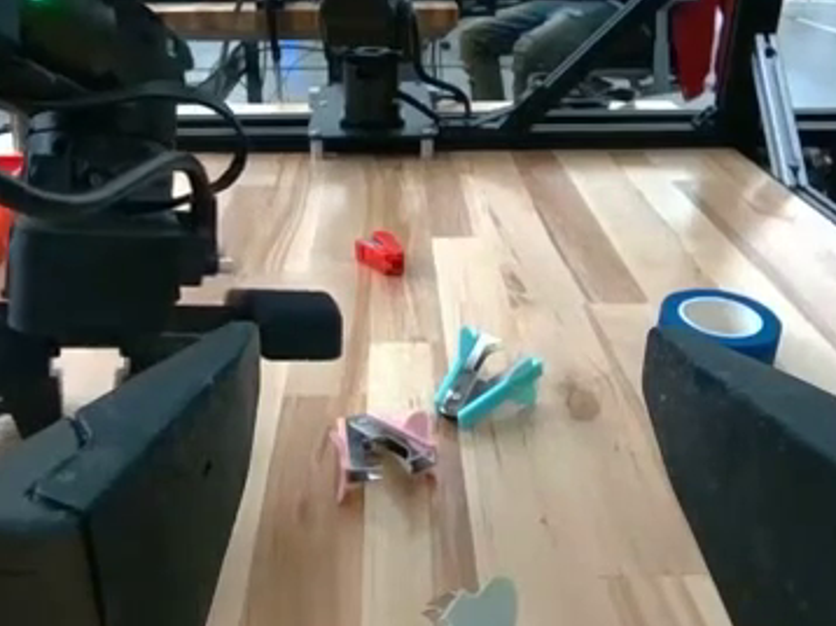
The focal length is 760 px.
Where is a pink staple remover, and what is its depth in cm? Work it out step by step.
Position in the image: (370, 435)
Endpoints: (339, 460), (430, 441)
Size in the image = √((430 - 339)² + (460 - 441)²) = 93 px
Physical size ≈ 4.2 cm
Distance = focal length × physical size / size in the image = 760 × 4.2 / 93 = 34.3 cm
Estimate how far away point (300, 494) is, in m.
0.332
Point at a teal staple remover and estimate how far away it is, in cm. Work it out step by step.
Position in the image: (472, 391)
Endpoints: (448, 370), (533, 402)
Size in the image = √((533 - 448)² + (402 - 370)²) = 91 px
Physical size ≈ 4.6 cm
Distance = focal length × physical size / size in the image = 760 × 4.6 / 91 = 38.4 cm
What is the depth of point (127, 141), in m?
0.282
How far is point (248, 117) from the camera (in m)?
0.795
